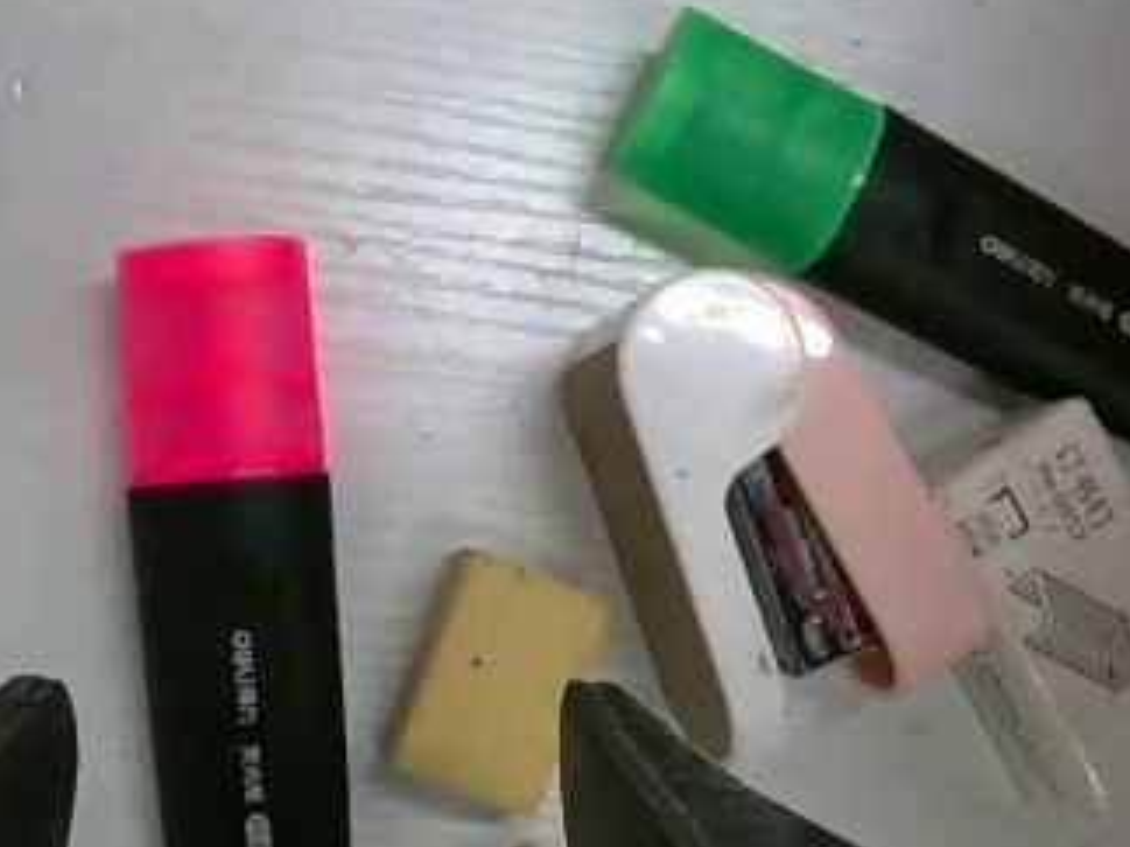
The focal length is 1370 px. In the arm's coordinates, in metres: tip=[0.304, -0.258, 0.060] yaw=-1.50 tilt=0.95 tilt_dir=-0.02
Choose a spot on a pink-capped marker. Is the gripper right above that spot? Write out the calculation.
Pink-capped marker: at (229, 502)
Where the gripper would land: (292, 694)
Gap right in the image ~ -0.008 m
Gap up in the image ~ 0.026 m
Image right, in the arm's axes = (cos(yaw), sin(yaw)) = (cos(-1.50), sin(-1.50)) = (0.071, -0.997)
Image up, in the arm's axes = (-sin(yaw), cos(yaw)) = (0.997, 0.071)
Move = gap right * image right + gap up * image up = -0.008 * (0.071, -0.997) + 0.026 * (0.997, 0.071) = (0.025, 0.010) m
Target = tip + move = (0.304, -0.258) + (0.025, 0.010) = (0.329, -0.248) m
Distance to move = sqrt(0.025**2 + 0.010**2) = 0.027 m
Lined up (within 0.02 m)? 0.027 >= 0.02, so no
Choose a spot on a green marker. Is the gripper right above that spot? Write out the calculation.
Green marker: at (750, 145)
Where the gripper would land: (292, 694)
Gap right in the image ~ 0.063 m
Gap up in the image ~ 0.075 m
Image right, in the arm's axes = (cos(yaw), sin(yaw)) = (cos(-1.50), sin(-1.50)) = (0.071, -0.997)
Image up, in the arm's axes = (-sin(yaw), cos(yaw)) = (0.997, 0.071)
Move = gap right * image right + gap up * image up = 0.063 * (0.071, -0.997) + 0.075 * (0.997, 0.071) = (0.079, -0.057) m
Target = tip + move = (0.304, -0.258) + (0.079, -0.057) = (0.383, -0.315) m
Distance to move = sqrt(0.079**2 + (-0.057)**2) = 0.097 m
Lined up (within 0.02 m)? 0.097 >= 0.02, so no
